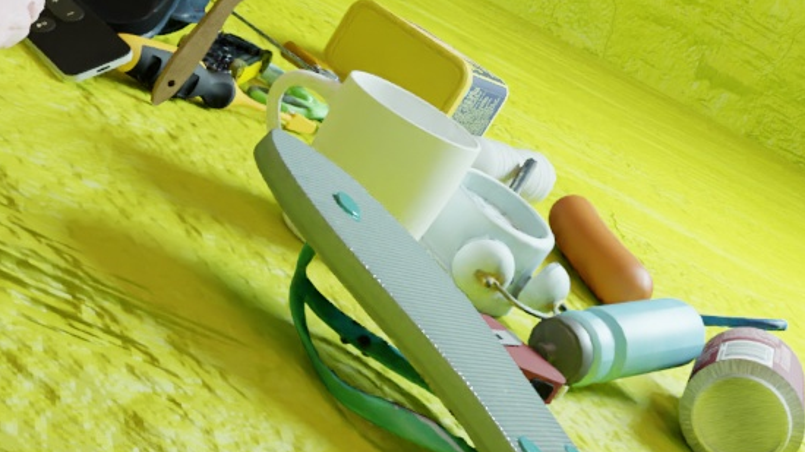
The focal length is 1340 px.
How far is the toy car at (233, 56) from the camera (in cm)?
94.2
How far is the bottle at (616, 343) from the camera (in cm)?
73.7
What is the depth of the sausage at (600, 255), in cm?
98.6
